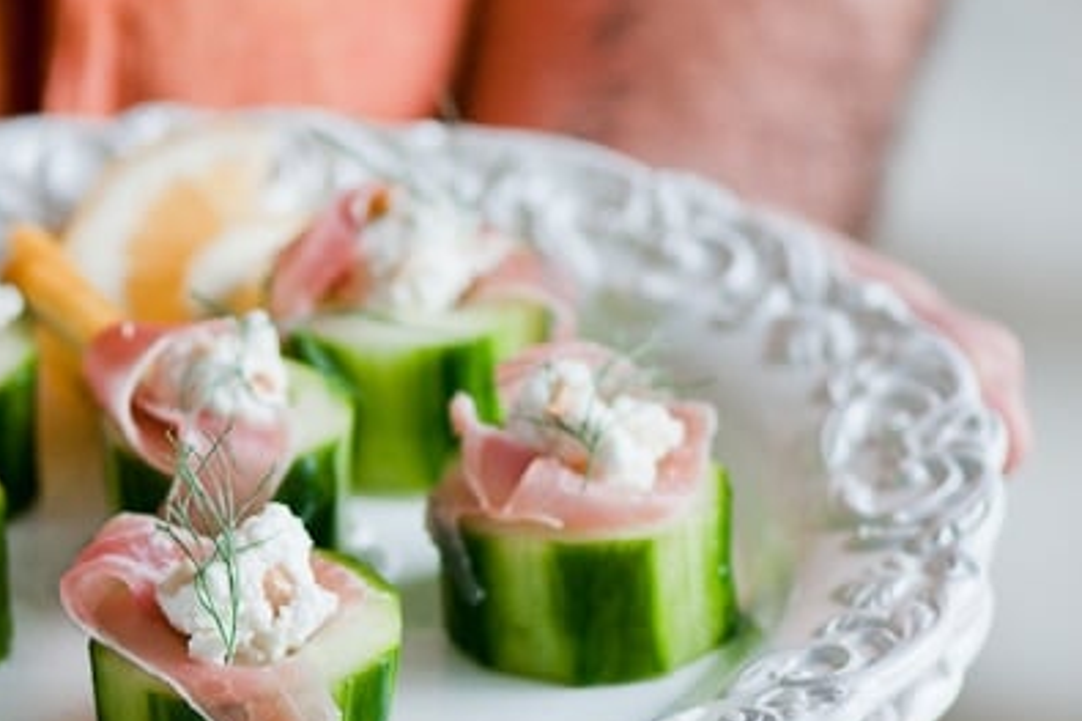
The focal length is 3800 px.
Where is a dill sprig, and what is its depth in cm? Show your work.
Pixel: (212, 527)
Edges: (204, 448), (225, 662)
Size in pixels = sqrt((225 - 204)^2 + (662 - 448)^2) = 215 px
Actual size: about 3.4 cm
Distance from the camera = focal length * actual size / size in pixels = 3800 * 3.4 / 215 = 60.1 cm
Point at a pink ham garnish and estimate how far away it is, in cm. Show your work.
Pixel: (346, 270)
Edges: (280, 256), (571, 286)
Size in pixels = sqrt((571 - 280)^2 + (286 - 256)^2) = 293 px
Actual size: about 5.3 cm
Distance from the camera = focal length * actual size / size in pixels = 3800 * 5.3 / 293 = 68.7 cm
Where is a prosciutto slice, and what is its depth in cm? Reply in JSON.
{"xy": [217, 692], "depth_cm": 57.6}
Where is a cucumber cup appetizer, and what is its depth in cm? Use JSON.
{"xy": [234, 656], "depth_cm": 58.4}
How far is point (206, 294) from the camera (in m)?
0.706
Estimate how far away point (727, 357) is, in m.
0.691
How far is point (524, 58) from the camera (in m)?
0.875
